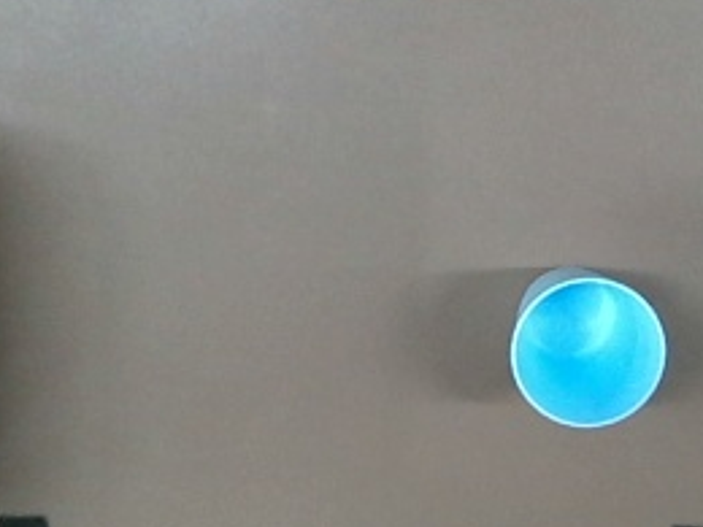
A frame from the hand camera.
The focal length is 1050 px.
Determine whether the surface at column 109, row 49 is positioned at a distance of less than 140 cm from the camera.
A. No B. Yes
B
Give an estimate of the distance between the surface at column 542, row 228 and the surface at column 109, row 49.
A. 27 cm B. 54 cm
A
Along the viewing direction, how far away is the surface at column 60, row 431?
A. 102 cm B. 161 cm C. 65 cm
C
